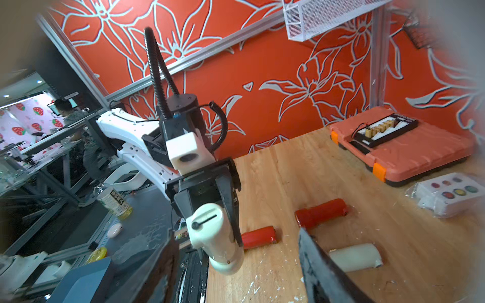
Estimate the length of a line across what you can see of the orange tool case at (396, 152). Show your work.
True size ≈ 19.7 cm
Edges: (385, 182), (409, 117)
Size in the image = √((409 − 385)² + (182 − 117)²) = 69 px
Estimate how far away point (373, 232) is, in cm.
37.4
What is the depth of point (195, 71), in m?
0.655
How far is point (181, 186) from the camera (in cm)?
22.2
